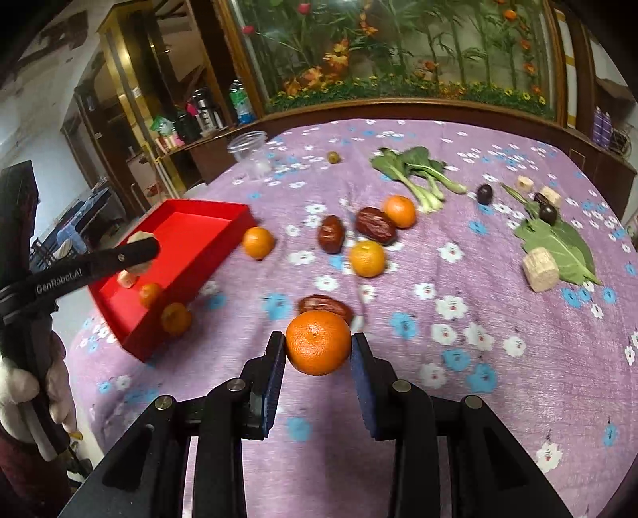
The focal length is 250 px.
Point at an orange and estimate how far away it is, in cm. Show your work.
Location: (318, 337)
Edges: (286, 342), (351, 342)
Apparent span = 351 − 286 = 65 px
Real span ≈ 3.0 cm
Distance = focal length × real span ÷ apparent span = 250 × 3.0 ÷ 65 = 11.5 cm
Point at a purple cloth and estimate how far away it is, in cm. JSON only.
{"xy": [457, 319], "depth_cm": 16.6}
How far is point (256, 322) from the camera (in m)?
0.213
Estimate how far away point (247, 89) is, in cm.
114.7
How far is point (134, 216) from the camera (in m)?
2.922
